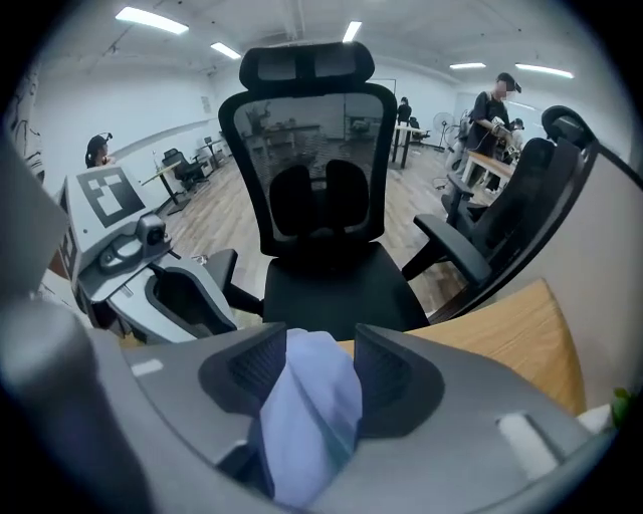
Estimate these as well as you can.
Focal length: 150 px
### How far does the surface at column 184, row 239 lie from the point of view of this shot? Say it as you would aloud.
One hundred forty-five centimetres.

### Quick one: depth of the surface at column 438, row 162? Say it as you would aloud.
Two hundred eighty-seven centimetres.

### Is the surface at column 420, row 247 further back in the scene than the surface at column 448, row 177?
Yep.

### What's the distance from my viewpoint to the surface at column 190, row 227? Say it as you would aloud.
One hundred sixty-one centimetres.

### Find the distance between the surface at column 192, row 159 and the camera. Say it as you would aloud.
Two hundred fifty-two centimetres.

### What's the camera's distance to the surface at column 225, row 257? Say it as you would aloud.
Thirty-two centimetres.

